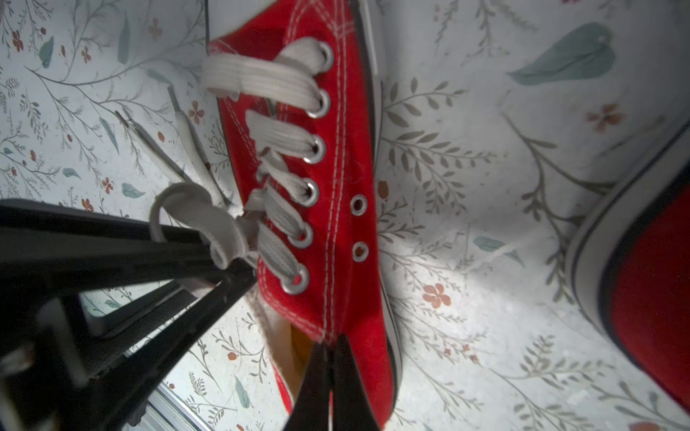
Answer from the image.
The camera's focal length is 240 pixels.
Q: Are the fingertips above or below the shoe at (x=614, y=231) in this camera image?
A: The fingertips appear below the shoe at (x=614, y=231) in the camera image.
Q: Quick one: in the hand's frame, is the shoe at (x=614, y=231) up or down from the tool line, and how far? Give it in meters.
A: You'd move 0.044 meters up.
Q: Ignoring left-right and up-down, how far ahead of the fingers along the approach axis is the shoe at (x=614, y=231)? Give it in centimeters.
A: Approx. 1.2 centimeters.
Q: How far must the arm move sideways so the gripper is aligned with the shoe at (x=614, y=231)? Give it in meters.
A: Best guess: 0.098 meters right.
